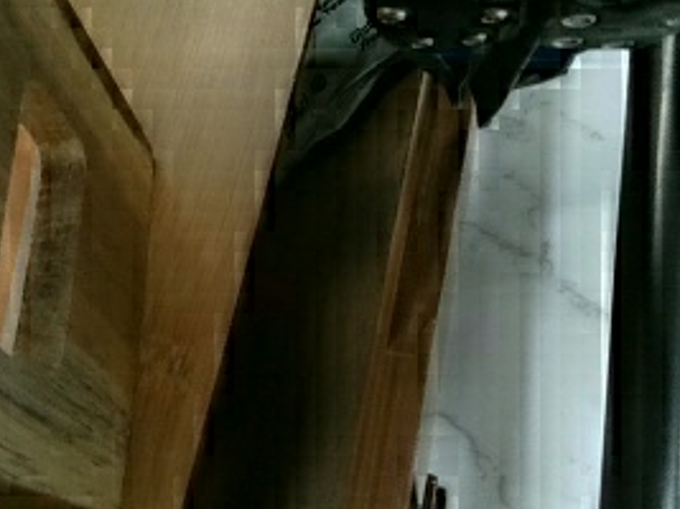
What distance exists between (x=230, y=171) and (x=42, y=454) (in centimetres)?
7.0

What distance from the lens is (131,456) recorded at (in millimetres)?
133

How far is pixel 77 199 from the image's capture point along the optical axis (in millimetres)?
120

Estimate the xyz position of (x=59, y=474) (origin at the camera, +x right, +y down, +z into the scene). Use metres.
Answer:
(-0.038, 0.030, 0.107)

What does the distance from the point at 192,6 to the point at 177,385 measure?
86 mm

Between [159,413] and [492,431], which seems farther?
[492,431]

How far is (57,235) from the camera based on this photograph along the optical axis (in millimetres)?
117

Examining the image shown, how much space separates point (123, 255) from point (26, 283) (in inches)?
0.94

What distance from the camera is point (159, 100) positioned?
16.4 cm

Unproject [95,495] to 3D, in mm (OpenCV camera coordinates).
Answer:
(-37, 36, 119)

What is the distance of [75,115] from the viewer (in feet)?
0.395

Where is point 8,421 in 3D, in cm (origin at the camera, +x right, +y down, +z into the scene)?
(-4.0, 2.0, 9.4)

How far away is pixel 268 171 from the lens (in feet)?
0.508

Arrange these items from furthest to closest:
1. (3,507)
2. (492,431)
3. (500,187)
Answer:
(500,187) → (492,431) → (3,507)

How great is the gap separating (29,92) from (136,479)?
65 mm

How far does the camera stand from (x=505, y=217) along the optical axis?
286 millimetres

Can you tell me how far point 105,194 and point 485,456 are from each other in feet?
0.546

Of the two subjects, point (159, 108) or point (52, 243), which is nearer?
point (52, 243)

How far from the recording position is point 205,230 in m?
0.150

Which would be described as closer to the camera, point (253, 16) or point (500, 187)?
point (253, 16)

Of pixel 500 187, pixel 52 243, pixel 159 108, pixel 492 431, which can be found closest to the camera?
pixel 52 243

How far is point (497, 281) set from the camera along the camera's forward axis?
0.907 feet

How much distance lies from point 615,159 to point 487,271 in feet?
0.216
